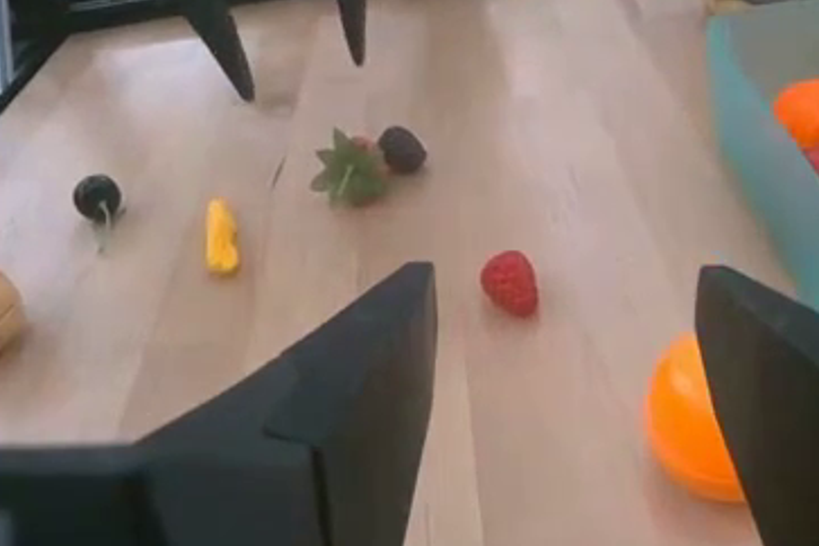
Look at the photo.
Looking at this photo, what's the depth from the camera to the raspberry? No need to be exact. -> 312 millimetres
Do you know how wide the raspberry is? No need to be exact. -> 24 millimetres
